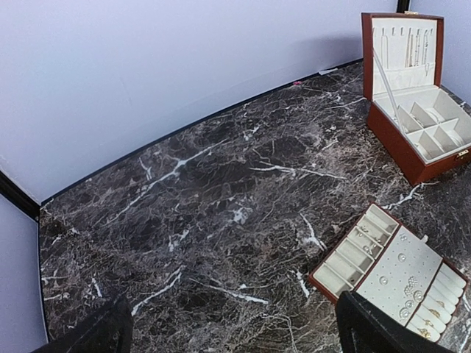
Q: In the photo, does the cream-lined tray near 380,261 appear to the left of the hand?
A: no
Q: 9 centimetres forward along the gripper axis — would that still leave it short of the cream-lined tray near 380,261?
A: yes
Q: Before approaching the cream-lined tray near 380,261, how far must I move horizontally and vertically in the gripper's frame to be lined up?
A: right by 20.1 centimetres and down by 13.4 centimetres
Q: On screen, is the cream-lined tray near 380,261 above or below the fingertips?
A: above
